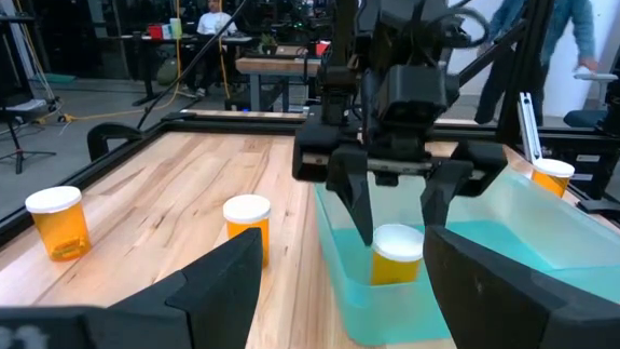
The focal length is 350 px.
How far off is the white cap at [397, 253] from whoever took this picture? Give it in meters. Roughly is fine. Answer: 0.26
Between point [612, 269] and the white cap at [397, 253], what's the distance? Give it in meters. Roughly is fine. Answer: 0.17
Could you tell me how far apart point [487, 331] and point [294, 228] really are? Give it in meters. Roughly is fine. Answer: 0.37
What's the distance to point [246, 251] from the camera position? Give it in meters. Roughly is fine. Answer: 0.09
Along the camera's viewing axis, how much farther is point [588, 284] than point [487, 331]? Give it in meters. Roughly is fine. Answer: 0.20
